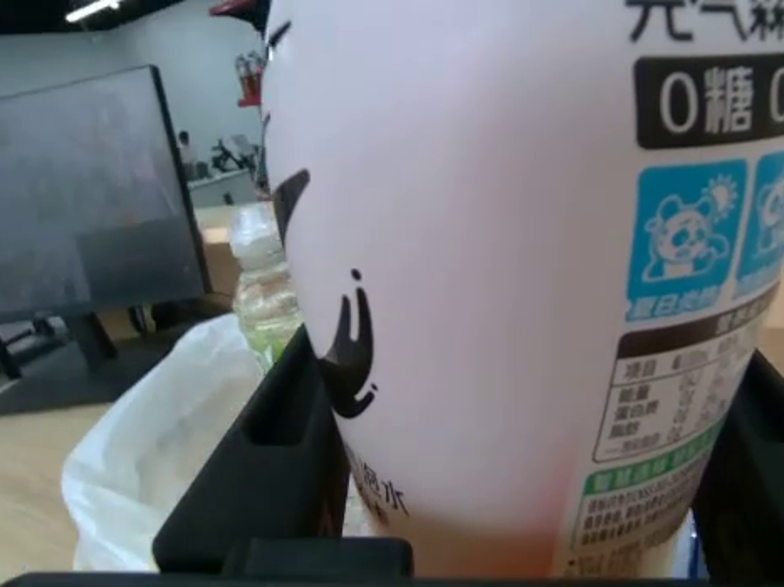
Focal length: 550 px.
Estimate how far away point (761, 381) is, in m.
0.092
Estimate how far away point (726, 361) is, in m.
0.068
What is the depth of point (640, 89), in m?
0.049
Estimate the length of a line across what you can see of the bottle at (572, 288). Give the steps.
Physical size ≈ 6.0 cm
Edges: (296, 288), (778, 288)
Apparent size = 778 − 296 = 482 px
